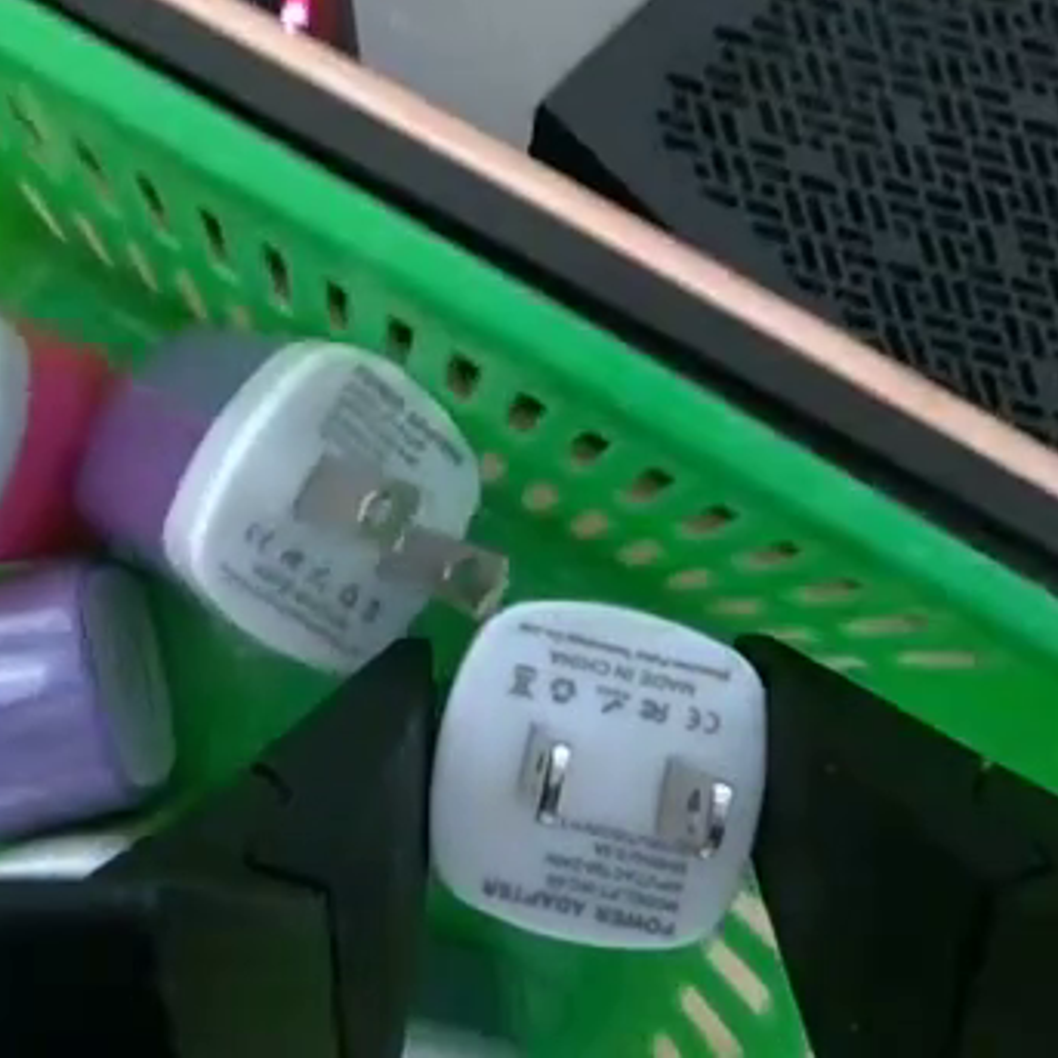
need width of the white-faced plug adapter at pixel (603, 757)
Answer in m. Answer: 0.029 m
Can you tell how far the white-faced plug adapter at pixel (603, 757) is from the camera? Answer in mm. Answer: 85 mm
